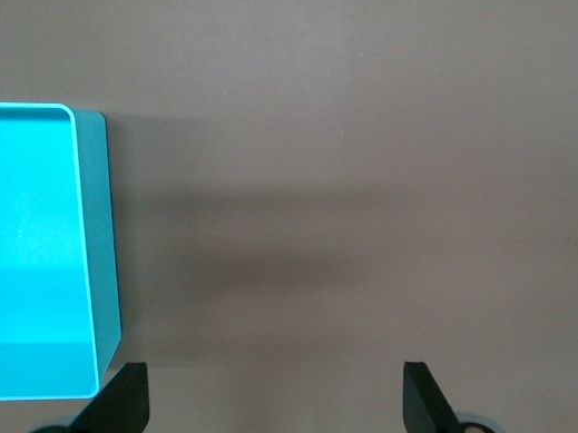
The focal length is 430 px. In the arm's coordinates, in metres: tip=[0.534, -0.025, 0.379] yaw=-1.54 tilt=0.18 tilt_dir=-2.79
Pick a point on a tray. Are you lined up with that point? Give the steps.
Tray: at (98, 268)
Going straight down, the gripper lands at: (277, 175)
Error right in the picture: about -0.202 m
Error up in the picture: about -0.086 m
Picture right, in the arm's axes = (cos(yaw), sin(yaw)) = (cos(-1.54), sin(-1.54)) = (0.031, -1.000)
Picture up, in the arm's axes = (-sin(yaw), cos(yaw)) = (1.000, 0.031)
Move = error right * picture right + error up * picture up = -0.202 * (0.031, -1.000) + (-0.086) * (1.000, 0.031) = (-0.092, 0.199) m
Target = tip + move = (0.534, -0.025) + (-0.092, 0.199) = (0.442, 0.174) m
Distance to move = sqrt((-0.092)^2 + 0.199^2) = 0.219 m
Lined up (within 0.02 m)? 0.219 >= 0.02, so no
